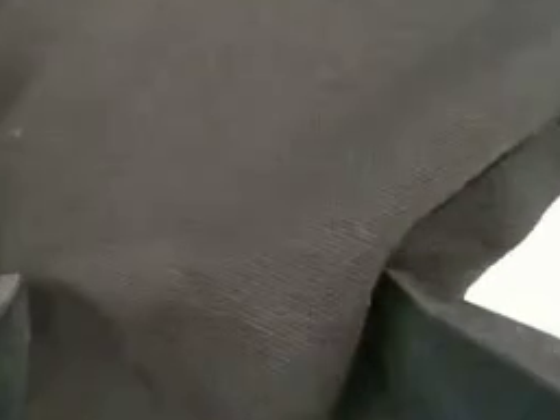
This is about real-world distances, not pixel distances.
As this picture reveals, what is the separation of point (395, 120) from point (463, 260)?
2.5cm

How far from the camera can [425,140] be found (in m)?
0.122

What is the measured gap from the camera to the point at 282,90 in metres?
0.125

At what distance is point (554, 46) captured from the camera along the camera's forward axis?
127 mm

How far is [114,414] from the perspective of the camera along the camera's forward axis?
111mm

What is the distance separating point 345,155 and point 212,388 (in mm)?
44

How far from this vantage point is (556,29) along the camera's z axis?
128 millimetres

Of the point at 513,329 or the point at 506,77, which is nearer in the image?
the point at 513,329

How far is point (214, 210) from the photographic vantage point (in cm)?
11.9

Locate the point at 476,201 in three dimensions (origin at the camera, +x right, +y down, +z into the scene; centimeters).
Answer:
(3.1, -0.1, 12.2)

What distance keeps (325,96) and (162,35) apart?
0.103 ft

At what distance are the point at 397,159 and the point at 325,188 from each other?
13 mm

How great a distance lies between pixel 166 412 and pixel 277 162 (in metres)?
0.045

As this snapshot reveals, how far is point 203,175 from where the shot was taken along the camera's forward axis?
12.1 cm

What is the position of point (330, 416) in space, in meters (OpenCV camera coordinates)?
(0.007, 0.032, 0.114)

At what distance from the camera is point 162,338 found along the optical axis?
114 millimetres

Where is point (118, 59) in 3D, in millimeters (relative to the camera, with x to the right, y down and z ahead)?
(-30, -27, 126)

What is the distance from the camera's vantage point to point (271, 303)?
114 mm

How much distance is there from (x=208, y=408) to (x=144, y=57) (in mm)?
62
